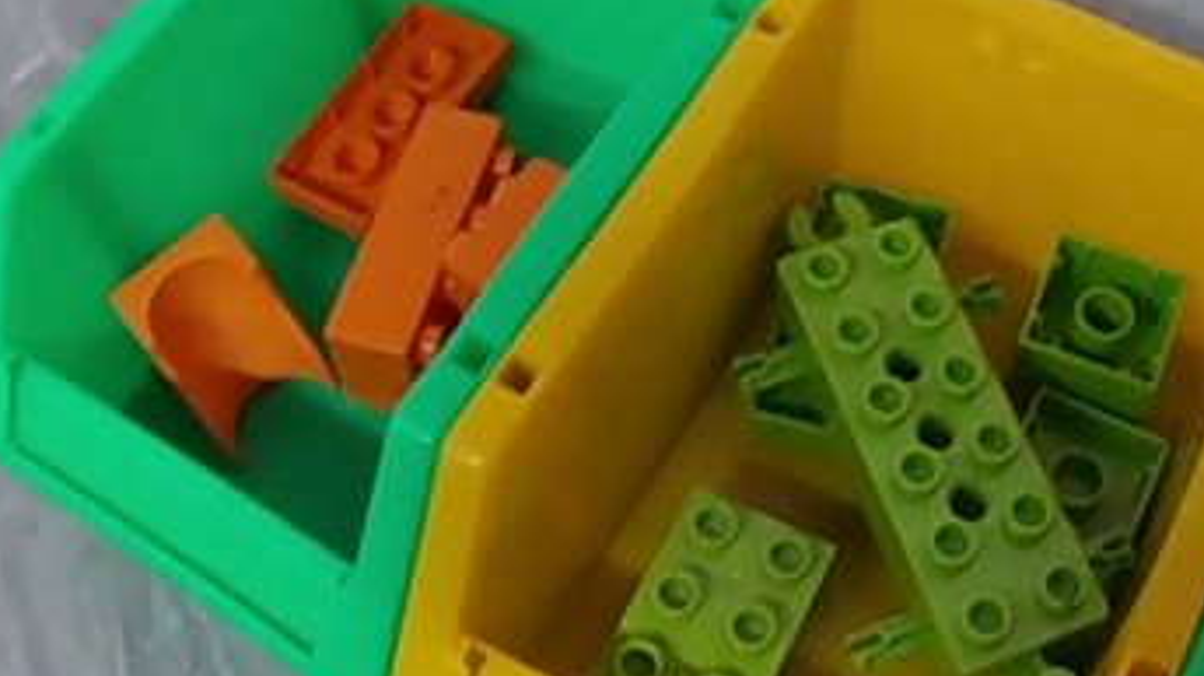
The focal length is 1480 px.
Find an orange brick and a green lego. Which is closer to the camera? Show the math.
Orange brick: at (435, 54), depth ≈ 37.1 cm
Green lego: at (719, 607), depth ≈ 27.8 cm
Compare the depths: 27.8 < 37.1
Answer: green lego
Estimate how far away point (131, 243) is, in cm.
31.7
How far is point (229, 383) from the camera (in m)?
0.328
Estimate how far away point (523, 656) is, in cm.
28.4
